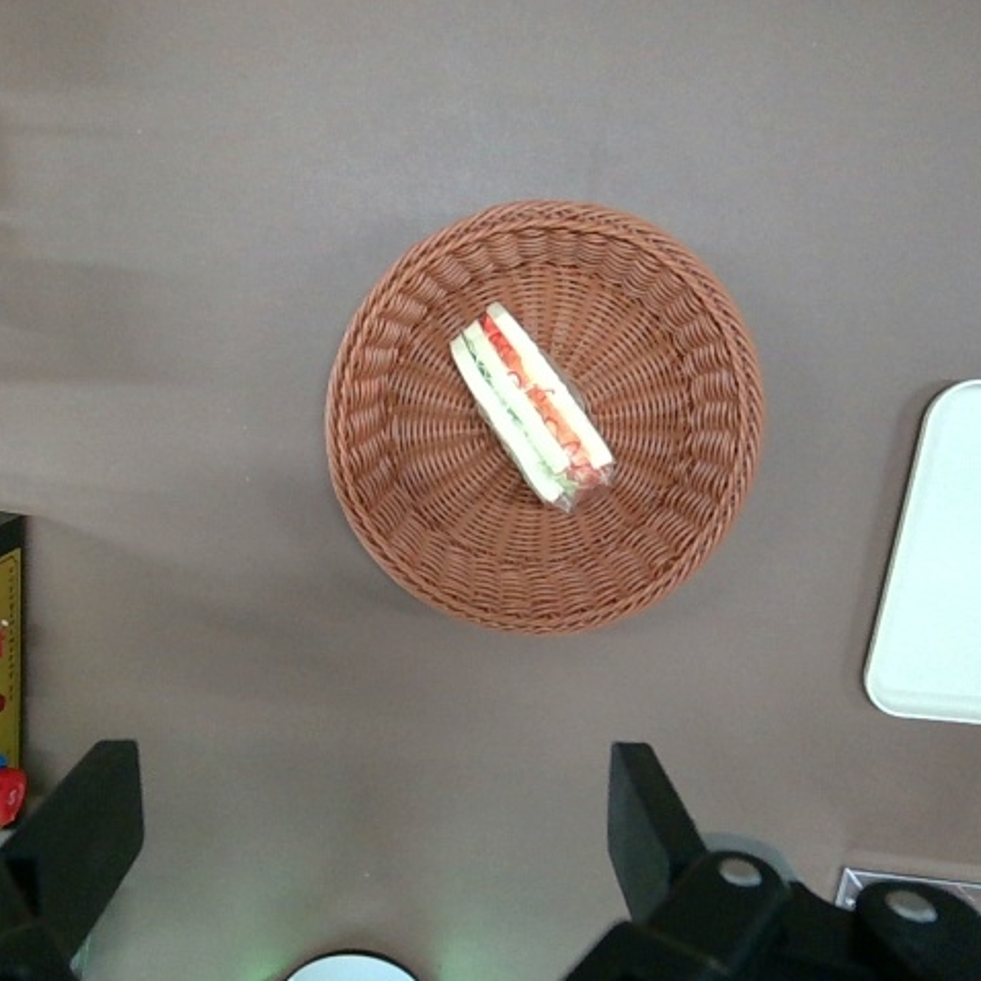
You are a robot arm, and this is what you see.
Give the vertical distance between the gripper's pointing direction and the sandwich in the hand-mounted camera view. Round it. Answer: 5 cm up
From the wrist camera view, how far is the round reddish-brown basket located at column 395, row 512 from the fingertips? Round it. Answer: about 42 cm
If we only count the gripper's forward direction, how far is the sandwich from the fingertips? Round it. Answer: about 34 cm
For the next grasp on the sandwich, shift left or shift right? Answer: right
